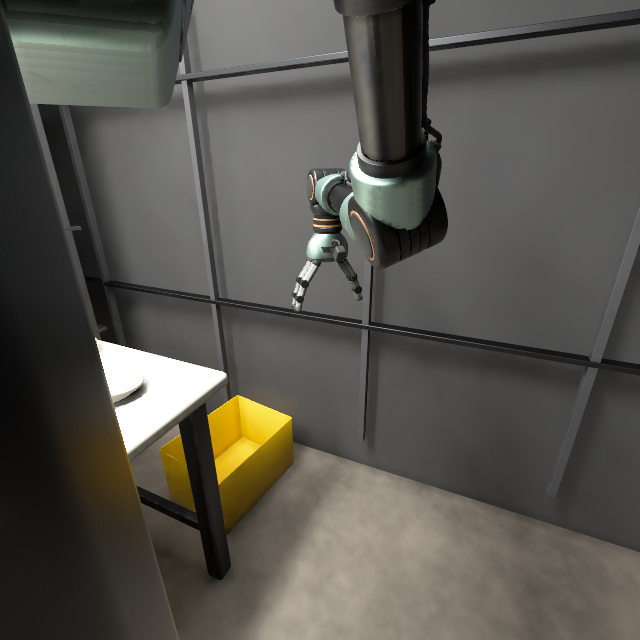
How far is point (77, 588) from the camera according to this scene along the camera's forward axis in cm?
6.8

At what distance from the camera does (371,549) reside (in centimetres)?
125.4

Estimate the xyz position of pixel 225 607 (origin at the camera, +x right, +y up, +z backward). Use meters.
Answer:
(-0.286, -0.870, -1.092)

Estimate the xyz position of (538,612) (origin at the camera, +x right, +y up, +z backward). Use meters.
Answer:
(0.649, -0.869, -1.073)

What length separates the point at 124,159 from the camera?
1555mm

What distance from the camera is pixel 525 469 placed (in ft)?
4.27

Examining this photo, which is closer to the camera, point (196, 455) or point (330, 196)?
point (330, 196)

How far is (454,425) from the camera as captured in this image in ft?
4.45

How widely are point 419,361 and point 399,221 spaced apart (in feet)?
3.31

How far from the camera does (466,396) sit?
129.4cm

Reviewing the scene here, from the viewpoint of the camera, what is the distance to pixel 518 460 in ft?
4.26

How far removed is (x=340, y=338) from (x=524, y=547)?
3.187ft

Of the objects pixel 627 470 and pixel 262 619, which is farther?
pixel 627 470

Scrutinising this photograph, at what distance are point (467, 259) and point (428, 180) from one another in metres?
0.85

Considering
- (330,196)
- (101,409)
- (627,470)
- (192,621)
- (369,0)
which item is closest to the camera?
(101,409)

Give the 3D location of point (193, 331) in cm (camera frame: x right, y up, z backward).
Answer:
(-61.8, -5.6, -176.2)

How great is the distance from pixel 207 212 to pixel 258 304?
0.41 m

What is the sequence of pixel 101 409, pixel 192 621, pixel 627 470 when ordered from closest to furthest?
pixel 101 409 < pixel 192 621 < pixel 627 470

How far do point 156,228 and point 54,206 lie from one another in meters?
1.72

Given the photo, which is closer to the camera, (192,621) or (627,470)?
(192,621)

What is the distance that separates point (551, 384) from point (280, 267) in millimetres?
1025

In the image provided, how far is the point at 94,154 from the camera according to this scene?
1616 mm

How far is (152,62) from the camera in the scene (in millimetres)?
138
